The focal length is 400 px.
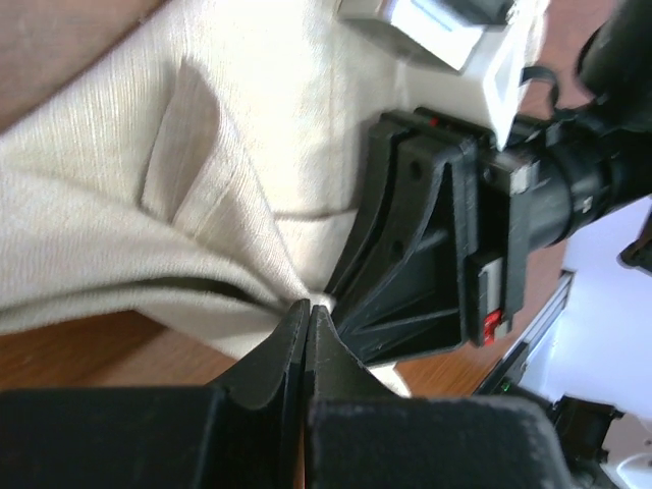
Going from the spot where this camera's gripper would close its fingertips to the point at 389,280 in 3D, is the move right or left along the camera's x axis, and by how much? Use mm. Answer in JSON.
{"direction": "right", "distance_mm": 32}

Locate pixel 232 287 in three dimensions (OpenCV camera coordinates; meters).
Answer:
(-0.035, 0.014, 0.139)

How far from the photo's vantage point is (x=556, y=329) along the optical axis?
71.9cm

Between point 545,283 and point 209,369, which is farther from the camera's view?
point 545,283

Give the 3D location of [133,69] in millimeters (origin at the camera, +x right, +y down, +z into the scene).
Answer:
(-56, -50, 110)

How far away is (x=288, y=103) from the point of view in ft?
0.50

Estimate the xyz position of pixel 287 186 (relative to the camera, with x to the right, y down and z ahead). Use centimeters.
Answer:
(-1.9, -2.5, 16.4)

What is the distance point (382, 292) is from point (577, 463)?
15.00 inches

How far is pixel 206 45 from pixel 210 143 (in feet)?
0.10

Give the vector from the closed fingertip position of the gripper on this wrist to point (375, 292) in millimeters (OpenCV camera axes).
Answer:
(26, -5, 20)

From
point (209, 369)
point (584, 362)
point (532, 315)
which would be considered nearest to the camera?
point (209, 369)

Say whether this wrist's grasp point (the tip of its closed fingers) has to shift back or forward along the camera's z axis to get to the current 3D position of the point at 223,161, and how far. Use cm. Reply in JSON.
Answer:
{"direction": "back", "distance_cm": 2.9}

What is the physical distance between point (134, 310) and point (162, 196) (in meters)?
0.04

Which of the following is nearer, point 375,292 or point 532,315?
point 375,292

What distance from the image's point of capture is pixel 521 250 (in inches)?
6.35

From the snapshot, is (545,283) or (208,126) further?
(545,283)

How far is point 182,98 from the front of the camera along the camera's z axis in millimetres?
117

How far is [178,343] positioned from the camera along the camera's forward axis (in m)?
0.15

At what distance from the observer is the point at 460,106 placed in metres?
0.16

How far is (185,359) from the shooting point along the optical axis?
156 millimetres

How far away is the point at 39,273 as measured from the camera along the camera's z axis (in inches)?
4.01

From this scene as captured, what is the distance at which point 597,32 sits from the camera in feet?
0.53

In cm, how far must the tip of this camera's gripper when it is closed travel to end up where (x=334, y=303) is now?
3.1

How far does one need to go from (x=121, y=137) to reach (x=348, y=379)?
0.09 m

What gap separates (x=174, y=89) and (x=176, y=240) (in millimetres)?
46

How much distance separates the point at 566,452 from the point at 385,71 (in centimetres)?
43.6

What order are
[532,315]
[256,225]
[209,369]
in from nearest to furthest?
1. [256,225]
2. [209,369]
3. [532,315]
